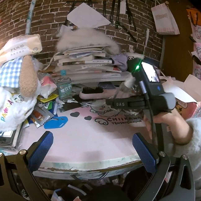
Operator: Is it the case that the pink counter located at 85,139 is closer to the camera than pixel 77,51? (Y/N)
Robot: Y
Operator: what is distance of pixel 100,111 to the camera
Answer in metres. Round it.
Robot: I'd say 0.31 m.
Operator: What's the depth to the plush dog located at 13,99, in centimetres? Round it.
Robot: About 15 cm.
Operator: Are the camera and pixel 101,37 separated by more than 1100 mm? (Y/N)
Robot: N
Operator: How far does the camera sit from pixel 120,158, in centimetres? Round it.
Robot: 18 cm.
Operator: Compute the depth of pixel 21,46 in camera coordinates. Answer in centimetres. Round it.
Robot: I'd estimate 15 cm.
